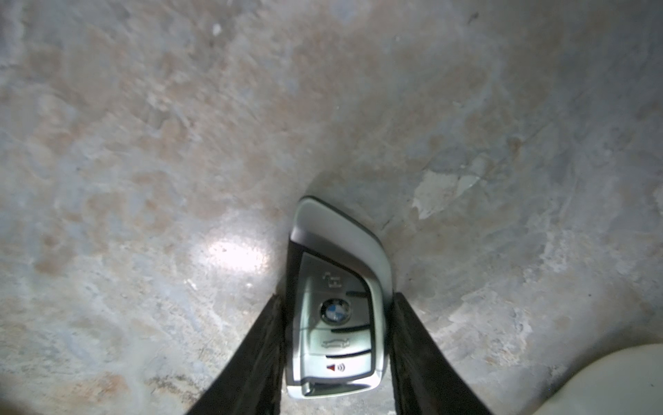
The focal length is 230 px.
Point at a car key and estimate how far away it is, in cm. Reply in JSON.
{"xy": [340, 323], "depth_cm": 8.6}
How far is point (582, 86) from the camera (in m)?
0.083
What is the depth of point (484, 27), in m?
0.075
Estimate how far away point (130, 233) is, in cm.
8.2
